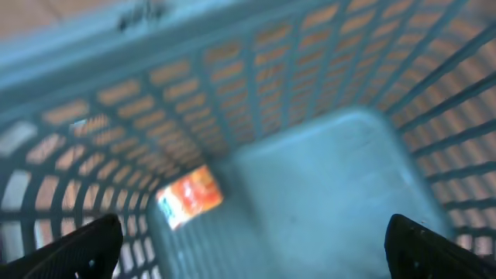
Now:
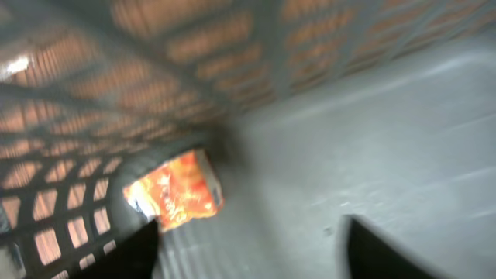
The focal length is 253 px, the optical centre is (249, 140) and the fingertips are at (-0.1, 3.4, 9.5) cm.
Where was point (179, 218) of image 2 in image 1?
[195, 208]
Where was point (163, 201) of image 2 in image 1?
[185, 198]
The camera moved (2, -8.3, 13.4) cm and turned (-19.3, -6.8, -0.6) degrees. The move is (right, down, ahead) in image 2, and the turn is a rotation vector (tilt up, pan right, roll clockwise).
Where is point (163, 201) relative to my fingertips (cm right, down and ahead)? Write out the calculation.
Same point in image 1: (185, 198)
Lens distortion: small
With the camera's turn undone = (185, 198) rotated by (19.3, 6.8, 0.6) degrees = (217, 111)
Shift in y = 111 - 201 = -90 px
Pixels from centre = 111 - 140 = -29 px
Depth = (focal length × move down - pixels from centre × move ahead) / shift = (253 × (-8.3) - (-29) × 13.4) / (-90) = (-2099.9 - (-388.6)) / (-90) = -1711.3 / (-90) = 19.0 cm
Right of the camera = (x - centre x) × depth / focal length = (163 - 249) × 19.0 / 253 = -6.5 cm
Down from the camera = (y - centre y) × depth / focal length = (201 - 140) × 19.0 / 253 = 4.6 cm
From the fingertips = (right, down, depth) - fingertips = (-6.5, 4.6, 19.0) - (-0.1, 3.4, 9.5) = (-6.4, 1.2, 9.5) cm
Between the fingers? no
